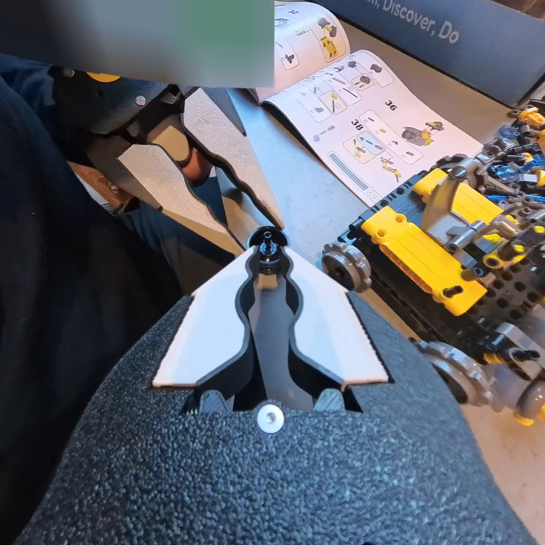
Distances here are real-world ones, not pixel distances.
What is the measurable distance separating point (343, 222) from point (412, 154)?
9.7 centimetres

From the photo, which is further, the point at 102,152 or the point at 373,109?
the point at 373,109

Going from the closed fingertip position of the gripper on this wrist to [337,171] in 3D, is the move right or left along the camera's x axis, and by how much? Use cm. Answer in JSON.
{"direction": "right", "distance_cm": 5.9}

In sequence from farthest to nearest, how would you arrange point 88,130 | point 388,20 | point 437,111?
1. point 388,20
2. point 437,111
3. point 88,130

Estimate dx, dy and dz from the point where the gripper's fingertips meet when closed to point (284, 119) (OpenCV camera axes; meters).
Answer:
(0.013, -0.145, 0.084)

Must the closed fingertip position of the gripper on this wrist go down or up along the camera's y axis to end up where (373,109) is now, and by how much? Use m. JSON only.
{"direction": "up", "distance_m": 0.147}

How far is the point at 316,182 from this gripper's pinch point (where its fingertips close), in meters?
0.094

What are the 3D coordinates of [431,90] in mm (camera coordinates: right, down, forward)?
(166, -190, 238)

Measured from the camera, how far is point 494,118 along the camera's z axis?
0.721 feet

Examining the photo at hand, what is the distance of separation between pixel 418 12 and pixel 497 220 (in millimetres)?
265

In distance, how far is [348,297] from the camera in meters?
0.094

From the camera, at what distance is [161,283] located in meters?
0.265

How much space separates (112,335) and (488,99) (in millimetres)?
412

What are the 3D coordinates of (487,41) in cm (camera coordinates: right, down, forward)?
(19.4, -20.8, 20.6)

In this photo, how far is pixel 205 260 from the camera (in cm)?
28.1

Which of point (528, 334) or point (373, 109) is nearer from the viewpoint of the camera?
point (528, 334)

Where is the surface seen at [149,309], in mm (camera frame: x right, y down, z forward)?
(-123, 37, 228)

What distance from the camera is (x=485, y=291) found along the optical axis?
0.125 metres

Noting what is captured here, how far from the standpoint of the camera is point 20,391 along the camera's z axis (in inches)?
5.06

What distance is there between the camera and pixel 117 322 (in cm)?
18.9

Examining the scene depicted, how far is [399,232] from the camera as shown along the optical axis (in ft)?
0.460

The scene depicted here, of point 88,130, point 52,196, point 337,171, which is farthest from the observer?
point 337,171

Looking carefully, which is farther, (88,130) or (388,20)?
(388,20)

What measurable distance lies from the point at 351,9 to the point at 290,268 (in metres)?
0.363

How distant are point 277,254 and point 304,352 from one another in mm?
86

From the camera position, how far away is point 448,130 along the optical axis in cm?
21.7

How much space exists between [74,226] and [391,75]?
32.7cm
